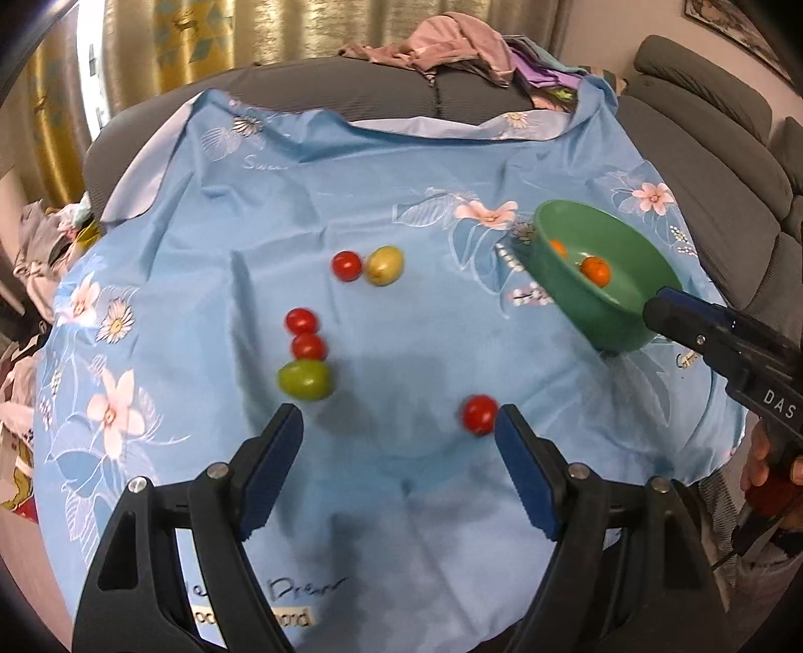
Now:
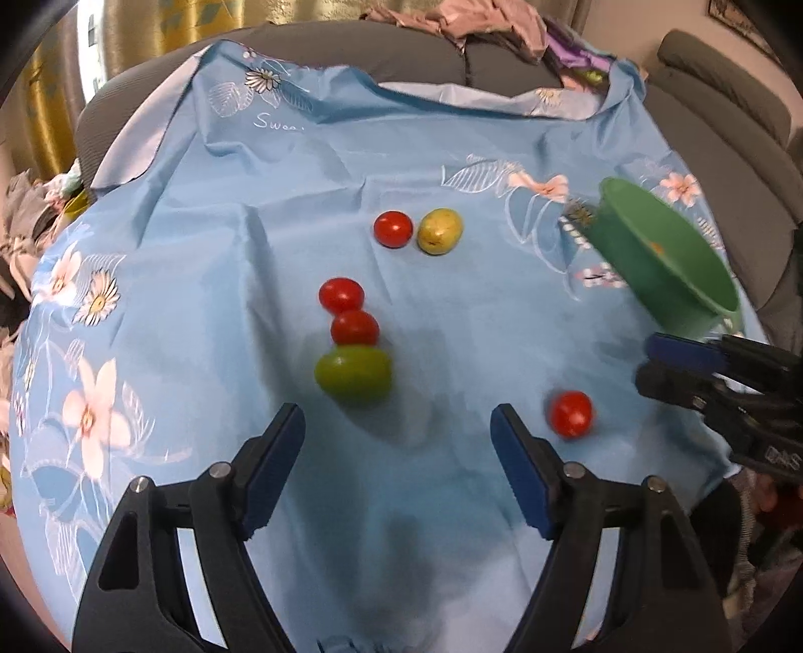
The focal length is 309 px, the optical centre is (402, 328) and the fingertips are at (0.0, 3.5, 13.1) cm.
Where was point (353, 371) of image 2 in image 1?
[305, 380]
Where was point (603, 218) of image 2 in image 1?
[538, 242]
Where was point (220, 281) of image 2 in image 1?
[211, 312]
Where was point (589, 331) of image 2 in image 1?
[512, 344]
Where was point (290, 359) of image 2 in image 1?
[262, 371]
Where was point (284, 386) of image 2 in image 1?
[255, 389]
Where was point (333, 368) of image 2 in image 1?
[291, 377]
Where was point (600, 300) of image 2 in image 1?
[527, 316]
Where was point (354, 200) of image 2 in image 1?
[316, 241]
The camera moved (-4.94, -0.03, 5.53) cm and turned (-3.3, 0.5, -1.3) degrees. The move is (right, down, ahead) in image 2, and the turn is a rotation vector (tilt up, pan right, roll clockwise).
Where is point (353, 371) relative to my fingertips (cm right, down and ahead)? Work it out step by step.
Match in image 1: (305, 380)
Lens distortion: too large to triangulate
Estimated depth ≈ 15.4 cm
Right of the camera = (x - centre x) × depth / focal length = (353 - 402) × 15.4 / 309 = -2.4 cm
Down from the camera = (y - centre y) × depth / focal length = (371 - 328) × 15.4 / 309 = 2.1 cm
Offset = (right, down, depth) - fingertips = (-2.4, 2.1, 15.4) - (0.0, 3.5, 13.1) = (-2.4, -1.4, 2.3) cm
Between the fingers? no
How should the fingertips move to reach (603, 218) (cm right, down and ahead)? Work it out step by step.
Match in image 1: (538, 242)
Lens distortion: too large to triangulate
Estimated depth ≈ 22.5 cm
Right of the camera ≈ 18.4 cm
Down from the camera ≈ -10.0 cm
Offset = (right, down, depth) - fingertips = (18.4, -10.0, 22.5) - (0.0, 3.5, 13.1) = (18.4, -13.5, 9.4) cm
Between the fingers? no
